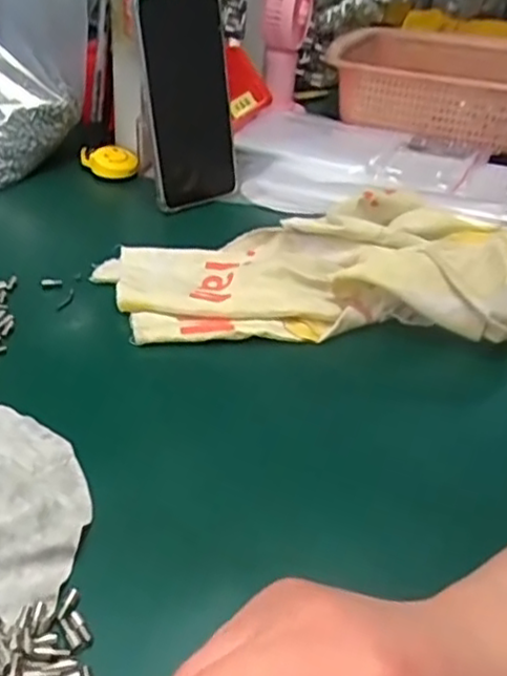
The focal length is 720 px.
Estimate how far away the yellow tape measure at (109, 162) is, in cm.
66.3
